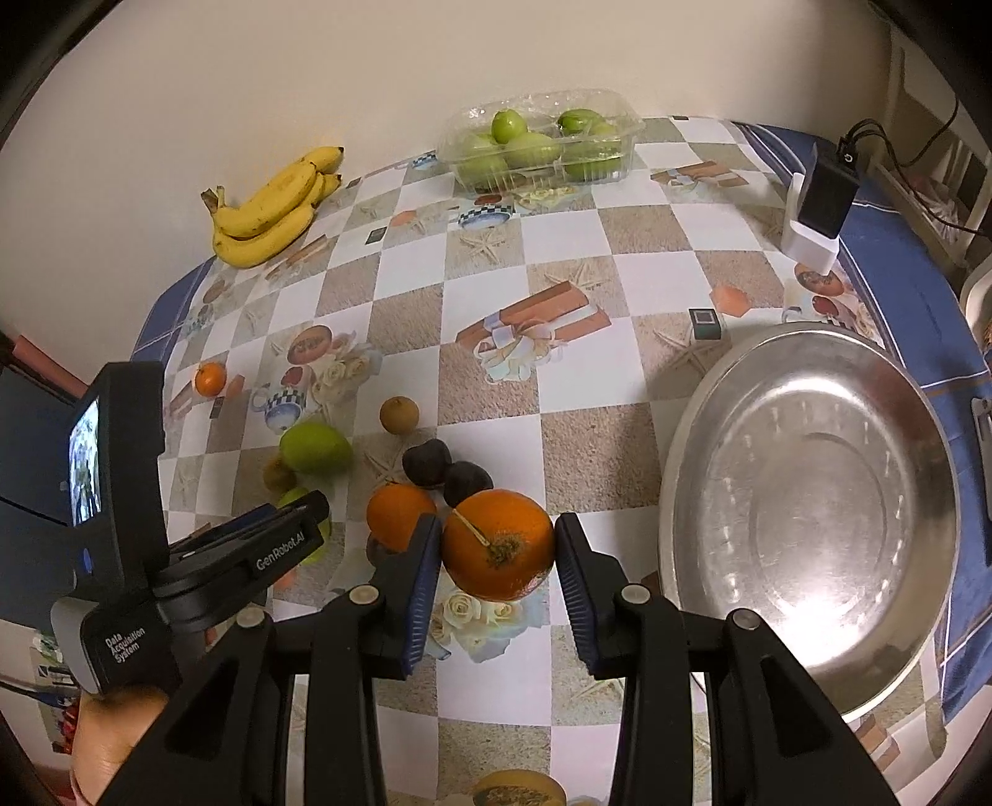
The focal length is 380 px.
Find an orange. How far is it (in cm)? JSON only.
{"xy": [497, 552], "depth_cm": 10.5}
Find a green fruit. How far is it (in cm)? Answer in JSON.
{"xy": [311, 446], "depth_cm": 23.1}
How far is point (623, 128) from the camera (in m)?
0.263
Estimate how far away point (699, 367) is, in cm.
21.3
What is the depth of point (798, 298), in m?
0.207
